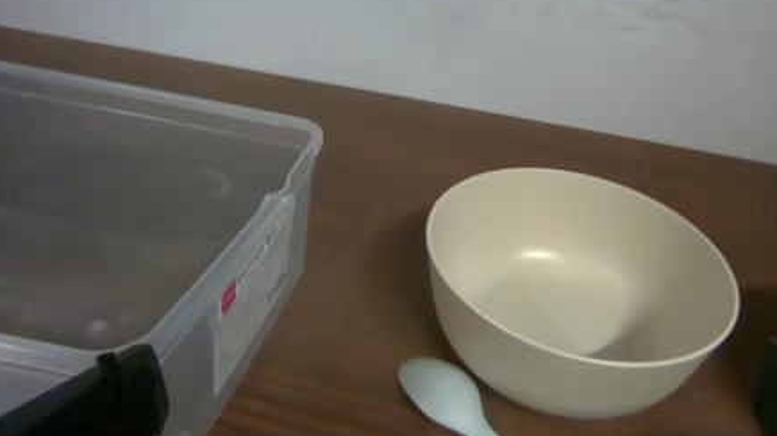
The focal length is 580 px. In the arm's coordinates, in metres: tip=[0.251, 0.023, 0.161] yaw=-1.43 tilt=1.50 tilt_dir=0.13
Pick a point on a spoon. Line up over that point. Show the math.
Spoon: at (459, 402)
Where the gripper would land: below the image
Gap right in the image ≈ 0.026 m
Gap up in the image ≈ 0.129 m
Image right, in the arm's axes = (cos(yaw), sin(yaw)) = (cos(-1.43), sin(-1.43)) = (0.140, -0.990)
Image up, in the arm's axes = (-sin(yaw), cos(yaw)) = (0.990, 0.140)
Move = gap right × image right + gap up × image up = 0.026 × (0.140, -0.990) + 0.129 × (0.990, 0.140) = (0.131, -0.008) m
Goal = tip + move = (0.251, 0.023) + (0.131, -0.008) = (0.382, 0.015) m
Length of the move = √(0.131² + (-0.008)²) = 0.131 m
Lined up already (within 0.02 m)? 0.131 ≥ 0.02, so no
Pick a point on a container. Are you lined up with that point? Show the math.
Container: at (129, 108)
Where the gripper would land: below the image
Gap right in the image ≈ -0.179 m
Gap up in the image ≈ 0.248 m
Image right, in the arm's axes = (cos(yaw), sin(yaw)) = (cos(-1.43), sin(-1.43)) = (0.140, -0.990)
Image up, in the arm's axes = (-sin(yaw), cos(yaw)) = (0.990, 0.140)
Move = gap right × image right + gap up × image up = -0.179 × (0.140, -0.990) + 0.248 × (0.990, 0.140) = (0.220, 0.212) m
Goal = tip + move = (0.251, 0.023) + (0.220, 0.212) = (0.471, 0.235) m
Length of the move = √(0.220² + 0.212²) = 0.306 m
Lined up (within 0.02 m)? 0.306 ≥ 0.02, so no
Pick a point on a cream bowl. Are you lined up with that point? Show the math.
Cream bowl: at (581, 290)
Where the gripper would land: below the image
Gap right in the image ≈ 0.109 m
Gap up in the image ≈ 0.229 m
Image right, in the arm's axes = (cos(yaw), sin(yaw)) = (cos(-1.43), sin(-1.43)) = (0.140, -0.990)
Image up, in the arm's axes = (-sin(yaw), cos(yaw)) = (0.990, 0.140)
Move = gap right × image right + gap up × image up = 0.109 × (0.140, -0.990) + 0.229 × (0.990, 0.140) = (0.242, -0.076) m
Goal = tip + move = (0.251, 0.023) + (0.242, -0.076) = (0.493, -0.053) m
Length of the move = √(0.242² + (-0.076)²) = 0.254 m
Lined up (within 0.02 m)? 0.254 ≥ 0.02, so no
